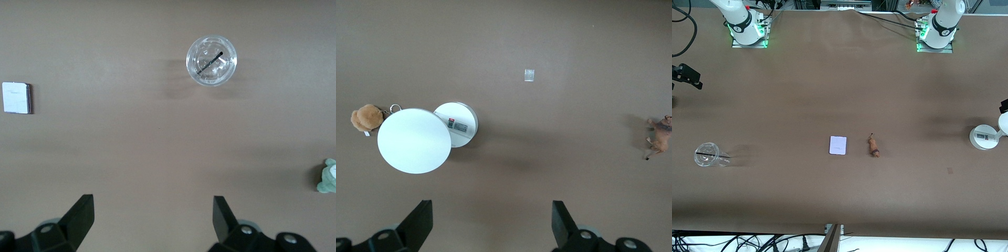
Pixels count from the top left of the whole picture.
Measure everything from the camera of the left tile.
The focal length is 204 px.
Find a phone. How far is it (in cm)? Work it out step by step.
Pixel: (16, 97)
Endpoints: (17, 82), (17, 113)
Size in pixels = 113 - 82 = 31 px
True size ≈ 8.6 cm
Depth = focal length * true size / size in pixels = 204 * 8.6 / 31 = 56.6 cm
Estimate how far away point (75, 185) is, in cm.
61.6
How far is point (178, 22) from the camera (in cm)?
52.5
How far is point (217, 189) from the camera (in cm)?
58.5
